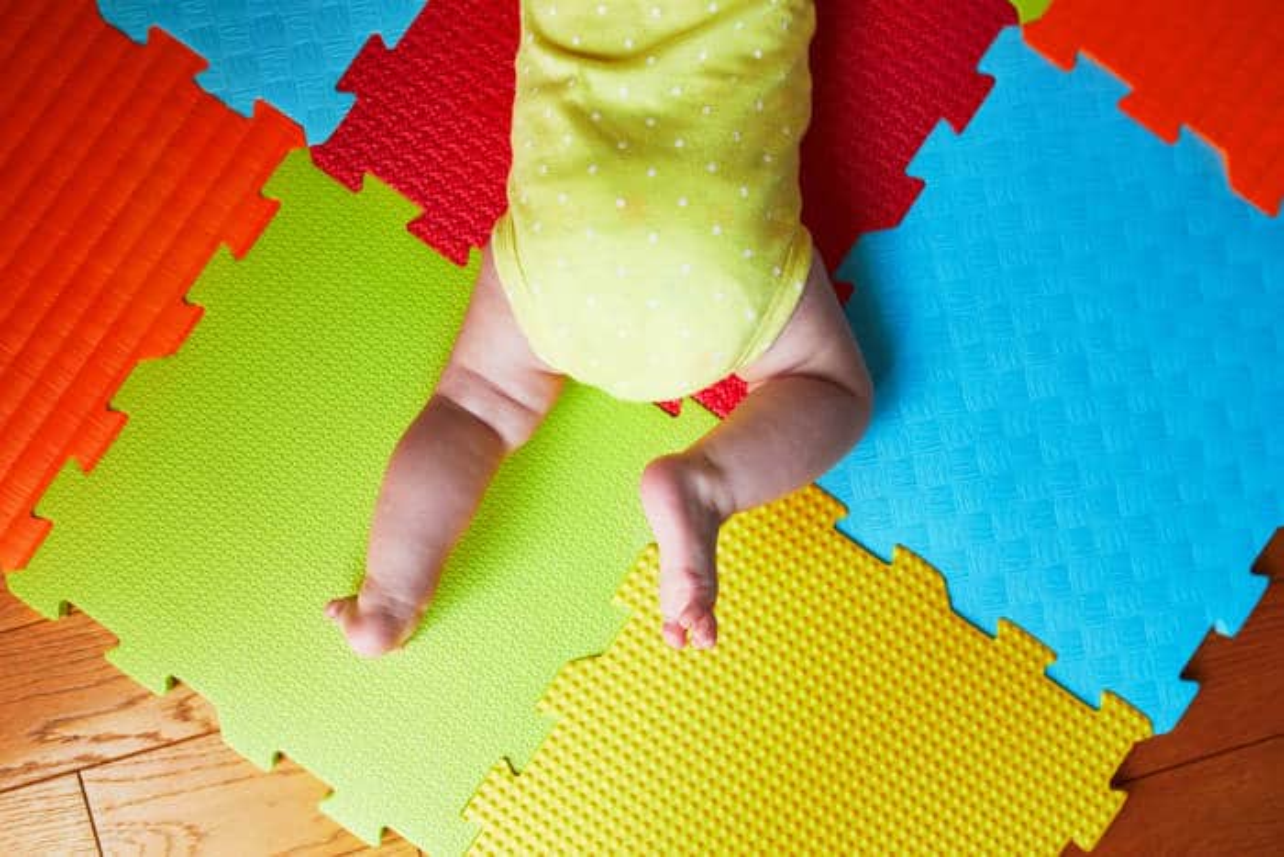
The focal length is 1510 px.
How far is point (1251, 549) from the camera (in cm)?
86.5
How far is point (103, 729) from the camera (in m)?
0.86
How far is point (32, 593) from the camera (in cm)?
85.1
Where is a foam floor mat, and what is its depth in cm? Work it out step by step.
Pixel: (1075, 382)
Endpoints: (1015, 30), (1158, 729)
Apparent size = √((1158 - 1015)² + (729 - 30)²) = 713 px
Physical size ≈ 41.0 cm
Distance from the camera = focal length × physical size / apparent size = 1510 × 41.0 / 713 = 86.8 cm
